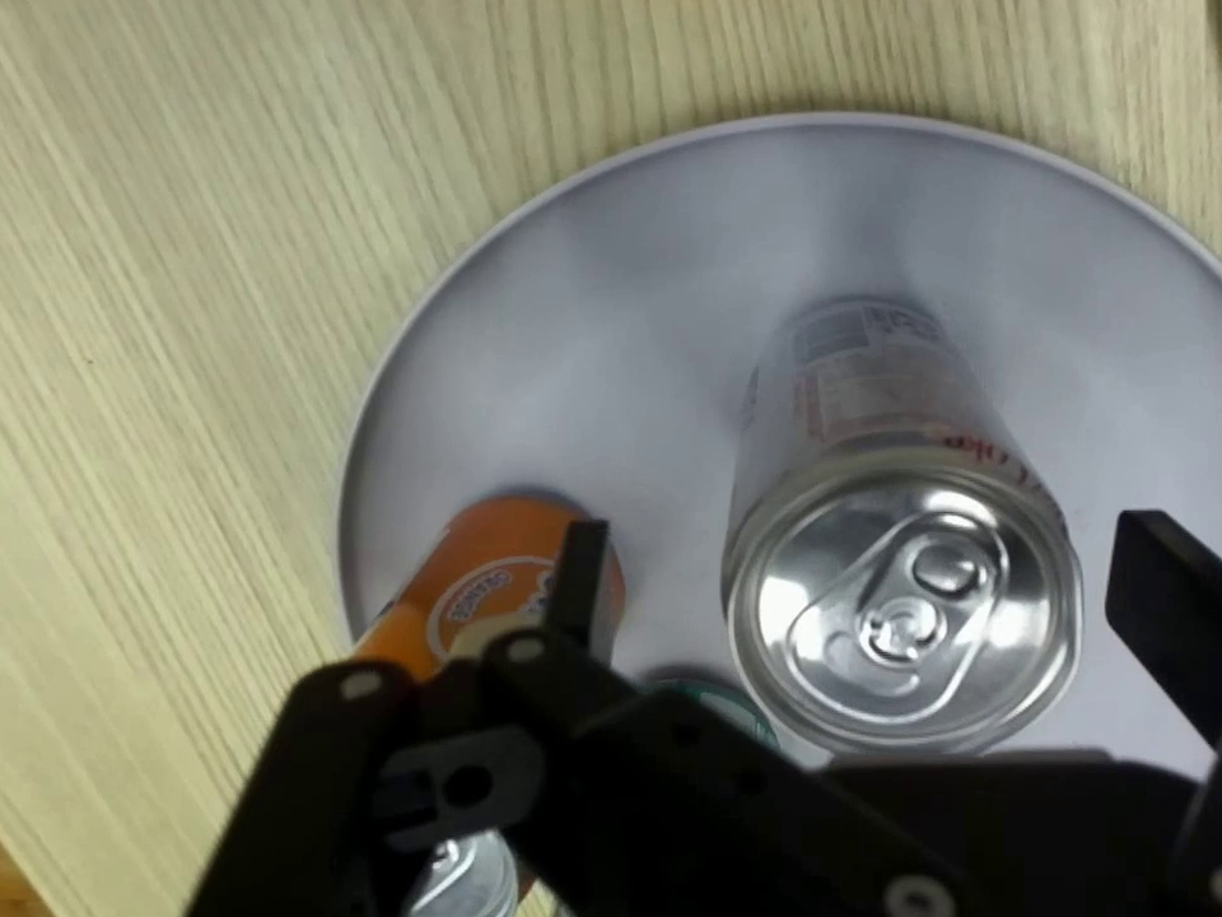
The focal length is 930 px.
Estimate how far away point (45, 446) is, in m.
0.271
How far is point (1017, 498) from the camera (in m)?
0.135
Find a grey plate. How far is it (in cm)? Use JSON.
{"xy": [561, 373], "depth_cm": 24.3}
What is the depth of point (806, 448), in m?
0.148
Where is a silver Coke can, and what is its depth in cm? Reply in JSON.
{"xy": [901, 568], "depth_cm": 14.0}
